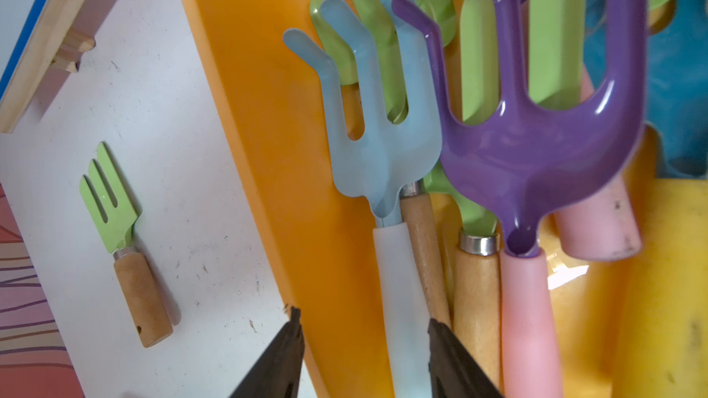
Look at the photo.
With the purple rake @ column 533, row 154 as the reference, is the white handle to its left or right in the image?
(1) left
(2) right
(1) left
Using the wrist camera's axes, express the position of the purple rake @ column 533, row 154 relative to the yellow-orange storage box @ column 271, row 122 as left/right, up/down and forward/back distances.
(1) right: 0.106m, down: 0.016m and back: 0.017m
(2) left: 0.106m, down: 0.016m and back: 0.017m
(1) right: 0.106m, down: 0.016m and back: 0.017m
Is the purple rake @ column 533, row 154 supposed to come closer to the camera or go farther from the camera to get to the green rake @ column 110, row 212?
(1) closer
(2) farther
(2) farther
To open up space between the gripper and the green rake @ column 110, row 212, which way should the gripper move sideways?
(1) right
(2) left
(1) right
